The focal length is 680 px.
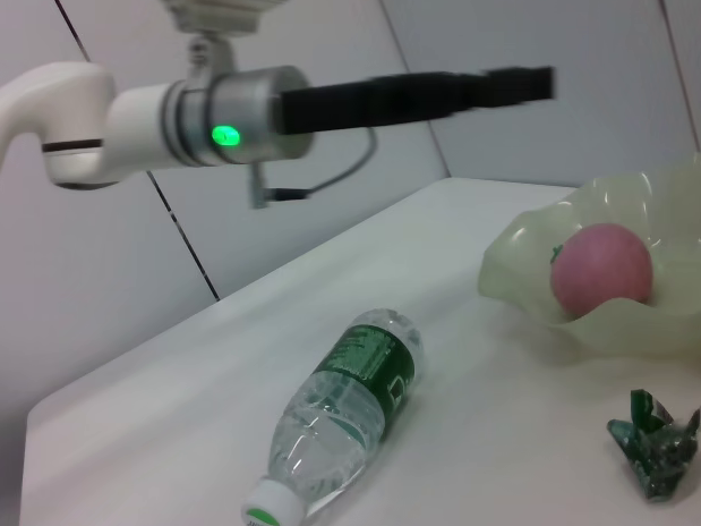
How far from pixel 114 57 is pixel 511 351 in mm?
585

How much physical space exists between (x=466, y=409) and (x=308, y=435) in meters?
0.107

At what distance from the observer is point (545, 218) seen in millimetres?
544

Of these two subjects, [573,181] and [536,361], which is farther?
[573,181]

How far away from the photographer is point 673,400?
37.5 centimetres

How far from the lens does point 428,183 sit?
94.8cm

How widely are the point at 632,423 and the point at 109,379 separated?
0.583 metres

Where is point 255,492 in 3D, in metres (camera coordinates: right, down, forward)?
(-0.052, 0.125, 0.378)

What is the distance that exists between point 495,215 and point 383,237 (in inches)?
5.76

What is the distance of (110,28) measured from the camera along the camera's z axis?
795 mm

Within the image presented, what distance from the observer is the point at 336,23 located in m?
0.865

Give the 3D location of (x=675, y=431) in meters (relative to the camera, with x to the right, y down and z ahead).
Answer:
(0.150, 0.078, 0.319)

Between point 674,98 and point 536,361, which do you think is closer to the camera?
point 536,361

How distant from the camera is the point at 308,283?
0.777 m

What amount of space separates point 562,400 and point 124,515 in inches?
12.41

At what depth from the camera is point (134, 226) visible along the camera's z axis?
2.756 ft

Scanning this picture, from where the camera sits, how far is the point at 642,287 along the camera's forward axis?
0.448 meters

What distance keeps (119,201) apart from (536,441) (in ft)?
1.989

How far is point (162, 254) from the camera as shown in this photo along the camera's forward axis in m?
0.861

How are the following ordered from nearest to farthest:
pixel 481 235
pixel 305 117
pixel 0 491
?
1. pixel 305 117
2. pixel 481 235
3. pixel 0 491

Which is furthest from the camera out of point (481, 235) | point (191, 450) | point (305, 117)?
point (481, 235)

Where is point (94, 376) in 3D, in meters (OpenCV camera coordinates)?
(-0.289, 0.129, 0.784)

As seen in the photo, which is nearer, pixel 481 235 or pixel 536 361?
pixel 536 361
